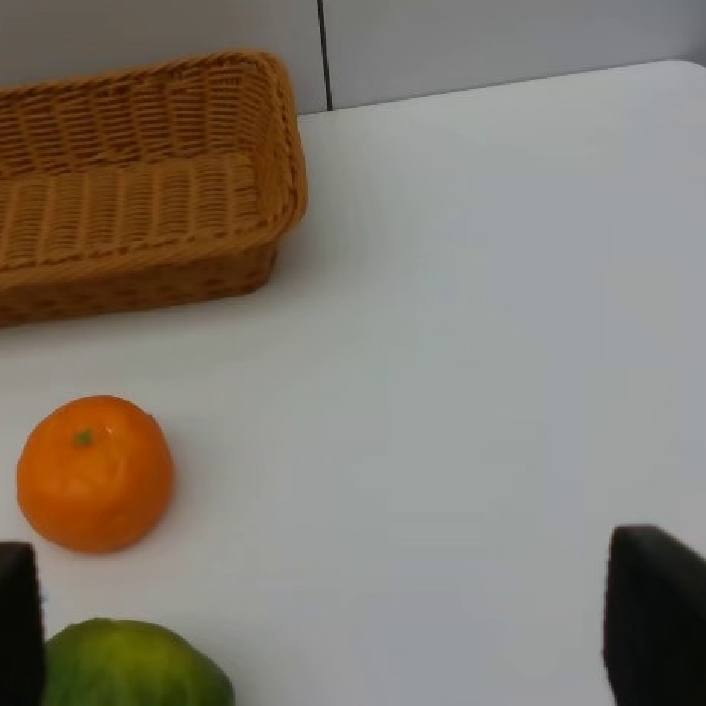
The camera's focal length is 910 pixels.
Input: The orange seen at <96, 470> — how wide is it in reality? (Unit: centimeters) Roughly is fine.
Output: 7 cm.
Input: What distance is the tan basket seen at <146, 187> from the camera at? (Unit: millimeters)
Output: 643 mm.
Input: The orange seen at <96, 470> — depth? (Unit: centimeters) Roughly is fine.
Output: 41 cm.
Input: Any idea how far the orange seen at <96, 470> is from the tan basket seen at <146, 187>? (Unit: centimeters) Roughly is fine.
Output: 29 cm.
